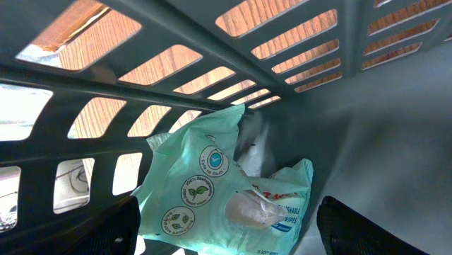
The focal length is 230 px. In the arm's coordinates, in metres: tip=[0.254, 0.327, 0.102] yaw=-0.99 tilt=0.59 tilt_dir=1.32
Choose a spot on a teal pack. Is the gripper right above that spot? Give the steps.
Teal pack: pixel (196, 180)
Going straight down, the gripper lands at: (232, 202)
Offset right in the picture ≈ -0.012 m
Offset up in the picture ≈ 0.013 m
Picture right, in the arm's axes = (cos(yaw), sin(yaw)) = (cos(-0.99), sin(-0.99)) = (0.549, -0.836)
Picture up, in the arm's axes = (-sin(yaw), cos(yaw)) = (0.836, 0.549)
Move = offset right × picture right + offset up × picture up = -0.012 × (0.549, -0.836) + 0.013 × (0.836, 0.549) = (0.004, 0.017) m
New position = tip + move = (0.254, 0.327) + (0.004, 0.017) = (0.258, 0.344) m
Distance to move = √(0.004² + 0.017²) = 0.017 m
Lined up (within 0.02 m)? 0.017 < 0.02, so yes
